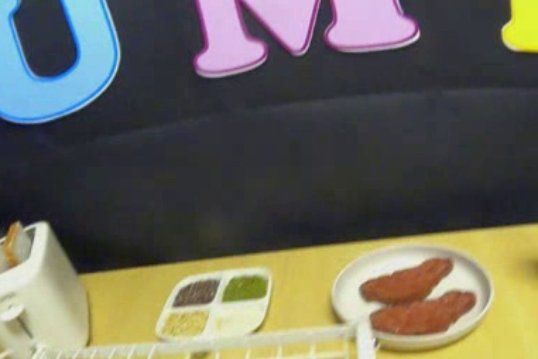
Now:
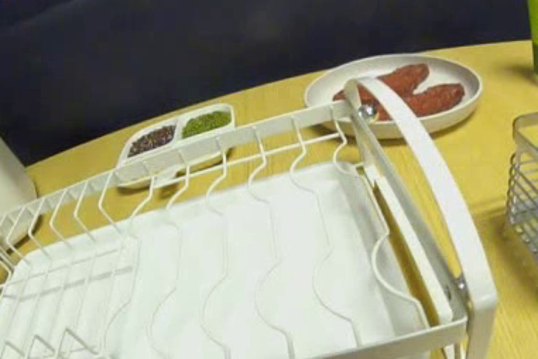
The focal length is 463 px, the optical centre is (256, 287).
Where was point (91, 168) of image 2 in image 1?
[139, 305]
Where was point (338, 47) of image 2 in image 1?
[379, 216]
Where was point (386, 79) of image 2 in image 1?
[409, 277]
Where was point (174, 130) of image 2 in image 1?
[217, 287]
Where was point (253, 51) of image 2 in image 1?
[304, 208]
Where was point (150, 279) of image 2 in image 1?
out of view
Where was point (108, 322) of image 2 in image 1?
out of view
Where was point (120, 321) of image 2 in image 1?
out of view
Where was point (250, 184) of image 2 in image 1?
out of view
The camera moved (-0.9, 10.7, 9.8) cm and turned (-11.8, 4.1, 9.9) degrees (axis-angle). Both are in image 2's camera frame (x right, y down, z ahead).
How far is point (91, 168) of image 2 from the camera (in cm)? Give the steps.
In image 1: (139, 305)
Lens distortion: too large to triangulate
Depth by eye ≈ 61.1 cm
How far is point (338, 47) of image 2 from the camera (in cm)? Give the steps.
In image 1: (379, 216)
Lens distortion: too large to triangulate
Depth by eye ≈ 64.8 cm
